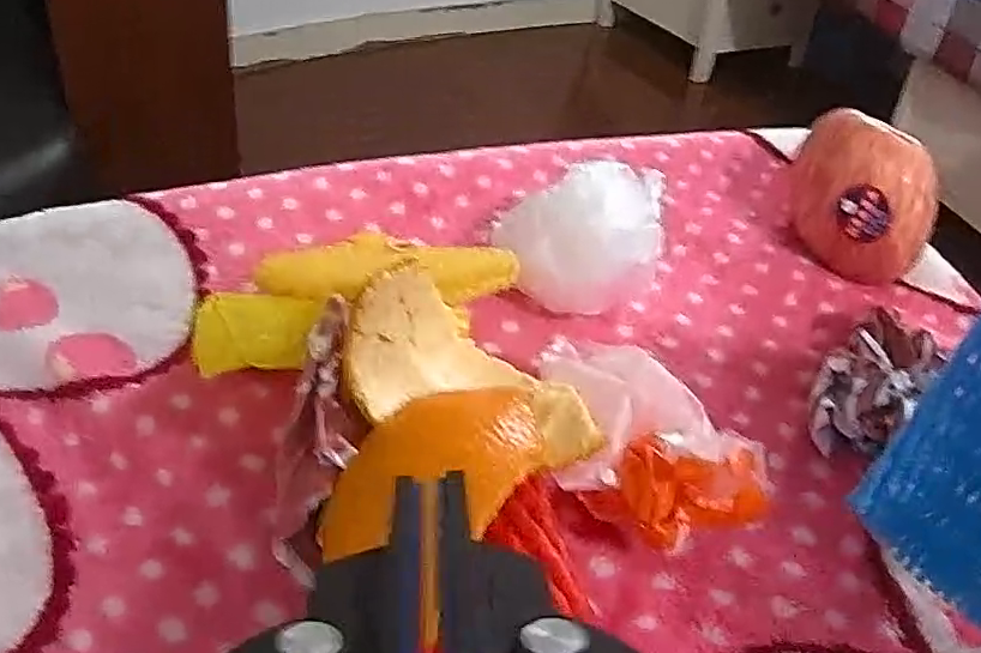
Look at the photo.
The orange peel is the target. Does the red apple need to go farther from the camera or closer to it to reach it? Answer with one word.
closer
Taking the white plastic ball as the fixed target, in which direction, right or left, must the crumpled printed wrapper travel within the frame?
left
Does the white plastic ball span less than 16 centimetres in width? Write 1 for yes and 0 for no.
1
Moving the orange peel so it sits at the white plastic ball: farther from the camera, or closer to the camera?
farther
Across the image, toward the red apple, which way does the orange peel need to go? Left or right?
right
